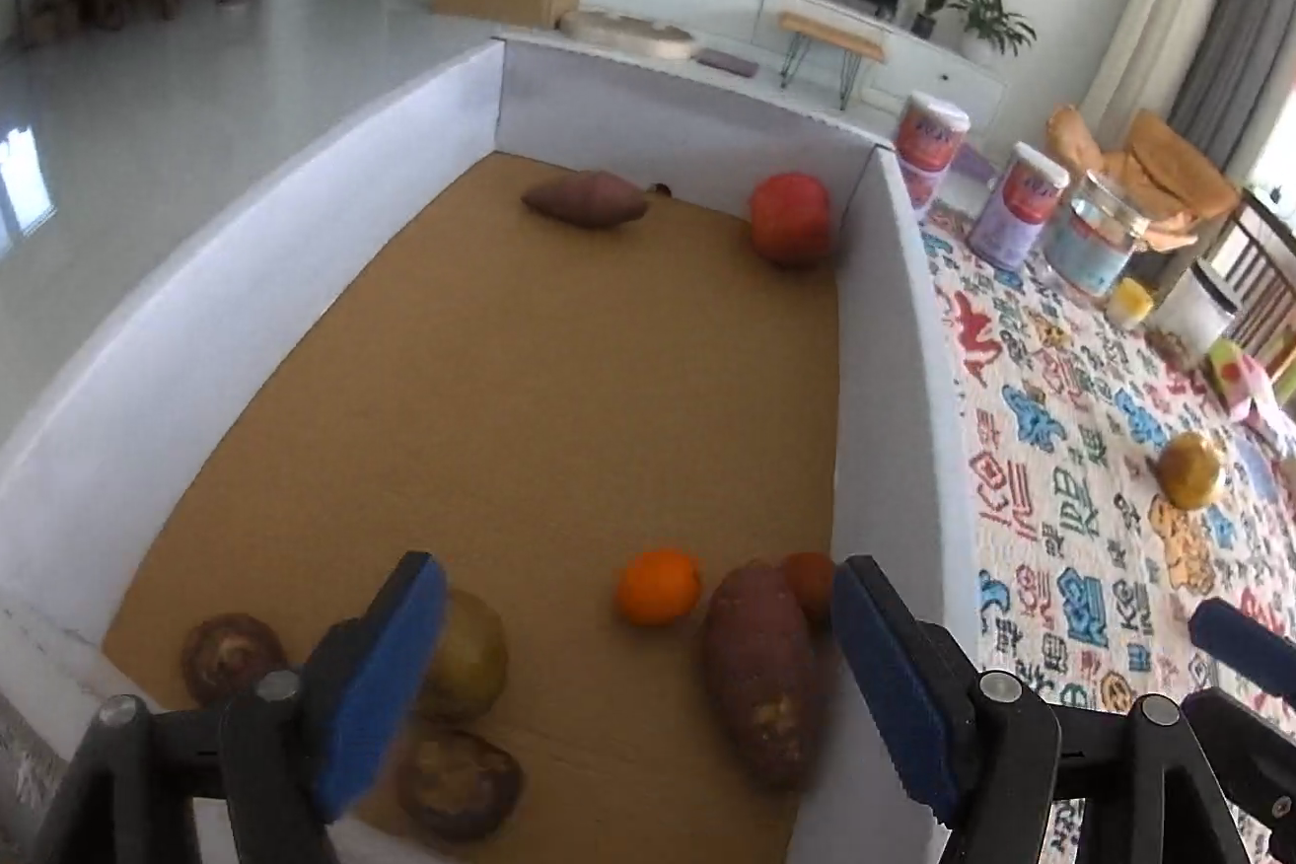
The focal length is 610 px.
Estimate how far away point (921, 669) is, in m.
0.08
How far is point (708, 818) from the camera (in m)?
0.18
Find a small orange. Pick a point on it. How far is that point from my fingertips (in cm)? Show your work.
Where the fingertips would meet: pixel (634, 559), depth ~ 13.1 cm
Small orange: pixel (662, 586), depth ~ 22.2 cm
Forward = object depth - fingertip depth = 22.2 - 13.1 = 9.1 cm
Right of the fingertips ~ 1.0 cm
Down from the fingertips ~ 3.5 cm
Distance = sqrt(forward**2 + right**2 + down**2) = sqrt(9.1**2 + 1.0**2 + 3.5**2) = 9.8 cm
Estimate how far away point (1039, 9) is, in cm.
192.5
